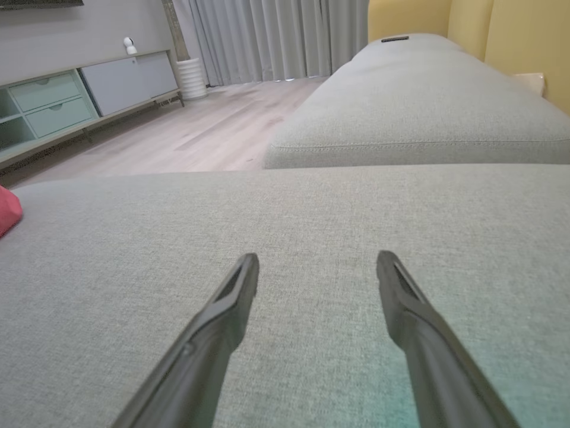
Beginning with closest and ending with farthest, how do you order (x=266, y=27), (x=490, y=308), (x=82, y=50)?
(x=490, y=308)
(x=82, y=50)
(x=266, y=27)

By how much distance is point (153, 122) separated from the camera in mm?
2570

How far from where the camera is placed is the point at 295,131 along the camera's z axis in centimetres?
55.9

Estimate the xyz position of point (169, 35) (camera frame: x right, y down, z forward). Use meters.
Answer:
(-1.181, -1.829, 3.251)

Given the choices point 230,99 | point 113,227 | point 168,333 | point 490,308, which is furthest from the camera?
point 230,99

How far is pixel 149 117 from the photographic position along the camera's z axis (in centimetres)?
277.4

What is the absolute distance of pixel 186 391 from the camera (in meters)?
0.060

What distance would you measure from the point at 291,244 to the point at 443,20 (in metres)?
2.665

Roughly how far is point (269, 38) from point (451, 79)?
3288mm

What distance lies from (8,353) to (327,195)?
22.9cm

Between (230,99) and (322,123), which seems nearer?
(322,123)

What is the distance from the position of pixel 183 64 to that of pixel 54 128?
152.5cm

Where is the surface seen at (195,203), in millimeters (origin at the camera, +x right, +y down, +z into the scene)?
(-82, -9, 282)

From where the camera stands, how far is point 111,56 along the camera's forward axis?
267.5 cm

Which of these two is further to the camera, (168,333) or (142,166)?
(142,166)

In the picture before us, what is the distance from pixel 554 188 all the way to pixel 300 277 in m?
0.218

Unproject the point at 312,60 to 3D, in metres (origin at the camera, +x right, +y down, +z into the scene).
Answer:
(0.318, -1.720, 3.408)

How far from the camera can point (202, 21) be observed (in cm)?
359.1

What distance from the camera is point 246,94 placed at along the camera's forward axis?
10.105 ft

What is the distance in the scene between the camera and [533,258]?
0.147 m

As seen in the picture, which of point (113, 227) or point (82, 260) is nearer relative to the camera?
point (82, 260)

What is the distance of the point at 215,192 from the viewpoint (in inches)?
11.91

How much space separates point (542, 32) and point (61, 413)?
1.023m
